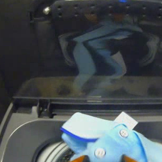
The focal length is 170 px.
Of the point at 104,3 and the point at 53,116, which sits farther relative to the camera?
the point at 53,116

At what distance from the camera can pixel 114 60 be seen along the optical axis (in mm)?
232

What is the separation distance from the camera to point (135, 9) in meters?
0.175

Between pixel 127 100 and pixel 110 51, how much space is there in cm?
10.6

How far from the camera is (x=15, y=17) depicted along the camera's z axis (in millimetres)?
201

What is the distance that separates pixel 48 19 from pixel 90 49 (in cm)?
7.2

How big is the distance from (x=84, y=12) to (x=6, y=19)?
10.7 cm

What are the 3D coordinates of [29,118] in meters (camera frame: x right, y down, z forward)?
(-0.101, 0.080, 0.310)

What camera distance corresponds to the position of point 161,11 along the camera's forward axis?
0.171 metres

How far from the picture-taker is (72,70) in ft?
0.833

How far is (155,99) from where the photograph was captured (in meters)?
0.268

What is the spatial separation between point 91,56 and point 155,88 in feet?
0.392

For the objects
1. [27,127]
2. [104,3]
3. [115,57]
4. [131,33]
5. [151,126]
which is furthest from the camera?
[27,127]

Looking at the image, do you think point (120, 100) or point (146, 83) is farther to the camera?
point (120, 100)

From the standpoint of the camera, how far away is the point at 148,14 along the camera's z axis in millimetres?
177

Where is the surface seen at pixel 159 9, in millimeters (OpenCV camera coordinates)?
(87, -98, 170)

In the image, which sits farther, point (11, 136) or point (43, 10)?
point (11, 136)

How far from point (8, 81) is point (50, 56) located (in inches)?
3.85

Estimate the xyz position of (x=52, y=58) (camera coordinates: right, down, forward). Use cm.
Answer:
(-4.1, -3.6, 24.3)

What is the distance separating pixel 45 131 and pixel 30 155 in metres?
0.073

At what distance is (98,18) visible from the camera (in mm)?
192

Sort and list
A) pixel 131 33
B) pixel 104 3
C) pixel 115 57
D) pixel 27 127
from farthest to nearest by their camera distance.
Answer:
pixel 27 127
pixel 115 57
pixel 131 33
pixel 104 3

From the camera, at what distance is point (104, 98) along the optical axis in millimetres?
283
